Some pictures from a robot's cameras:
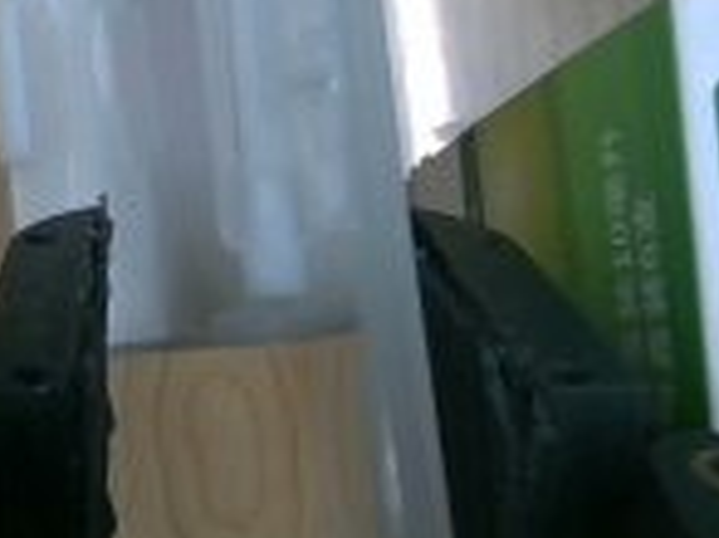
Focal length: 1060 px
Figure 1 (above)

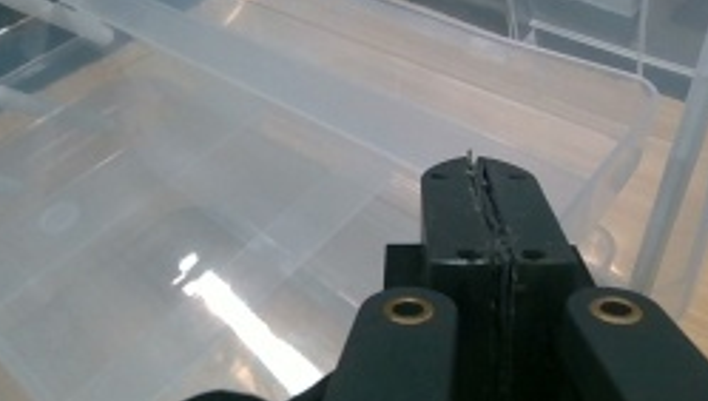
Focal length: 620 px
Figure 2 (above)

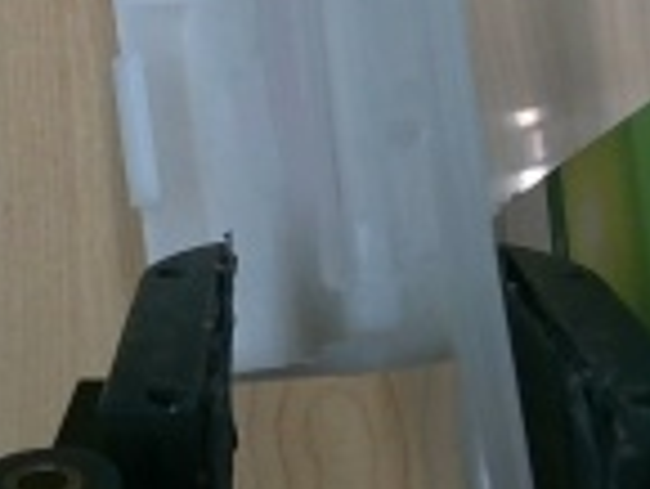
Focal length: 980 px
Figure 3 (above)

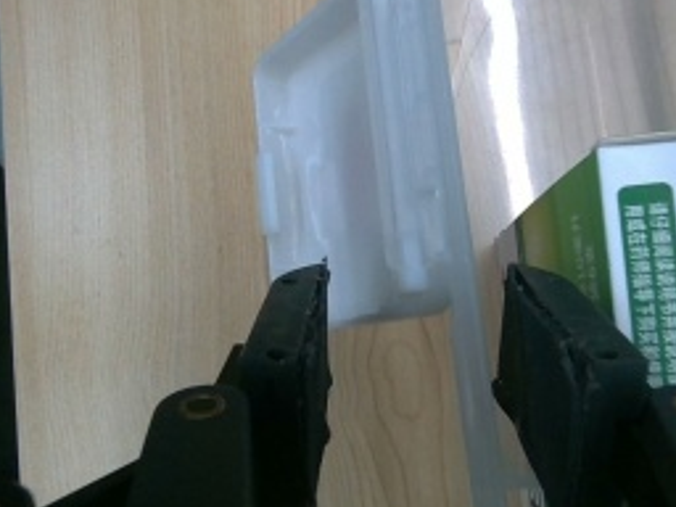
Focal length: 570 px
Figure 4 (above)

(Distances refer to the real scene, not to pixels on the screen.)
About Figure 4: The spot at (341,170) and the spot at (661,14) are 13.8 cm apart.
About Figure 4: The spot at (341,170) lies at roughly 12.8 cm from the camera.
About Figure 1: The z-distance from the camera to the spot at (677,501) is 6.8 cm.
